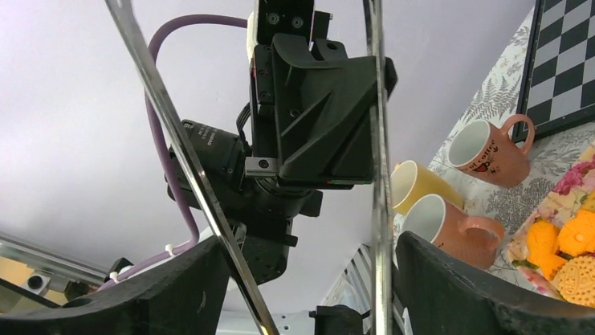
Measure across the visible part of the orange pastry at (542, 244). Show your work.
Physical size ≈ 6.2 cm
Endpoints: (537, 221), (551, 279)
Apparent size = sqrt((551 - 537)^2 + (279 - 221)^2) = 60 px
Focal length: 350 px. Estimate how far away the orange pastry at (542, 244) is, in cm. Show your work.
Distance = focal length * physical size / apparent size = 350 * 6.2 / 60 = 36.2 cm
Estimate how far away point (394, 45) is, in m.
0.636
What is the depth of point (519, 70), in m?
0.547
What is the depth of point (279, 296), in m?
0.806
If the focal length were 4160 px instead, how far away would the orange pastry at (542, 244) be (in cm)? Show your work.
Distance = focal length * physical size / apparent size = 4160 * 6.2 / 60 = 429.9 cm
